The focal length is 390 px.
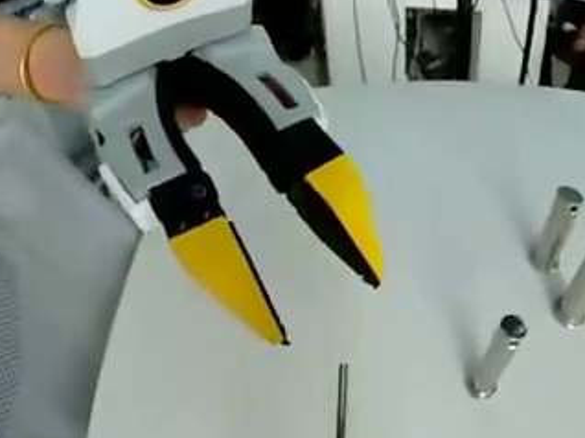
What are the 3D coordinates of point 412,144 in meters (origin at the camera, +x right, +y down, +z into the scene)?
(0.122, -0.080, 0.386)

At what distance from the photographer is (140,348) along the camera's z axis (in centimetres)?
24.0

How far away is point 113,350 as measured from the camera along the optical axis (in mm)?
243

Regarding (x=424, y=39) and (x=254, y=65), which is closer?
(x=254, y=65)

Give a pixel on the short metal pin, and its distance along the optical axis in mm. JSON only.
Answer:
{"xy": [497, 359], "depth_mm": 153}

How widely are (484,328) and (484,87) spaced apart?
416mm

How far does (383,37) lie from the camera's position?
181.4 cm

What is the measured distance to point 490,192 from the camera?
0.314 meters

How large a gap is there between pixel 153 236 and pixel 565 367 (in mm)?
332

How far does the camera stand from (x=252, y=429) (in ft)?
0.620

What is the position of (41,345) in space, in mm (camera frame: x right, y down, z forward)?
(-200, 88, 248)

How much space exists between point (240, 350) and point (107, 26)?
19.2 centimetres

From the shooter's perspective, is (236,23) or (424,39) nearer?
(236,23)

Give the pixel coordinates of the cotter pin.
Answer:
[343,414]

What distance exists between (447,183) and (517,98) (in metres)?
0.263

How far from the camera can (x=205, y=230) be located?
124 millimetres

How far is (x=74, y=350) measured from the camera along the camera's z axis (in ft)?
0.890

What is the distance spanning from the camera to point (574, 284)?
191 millimetres
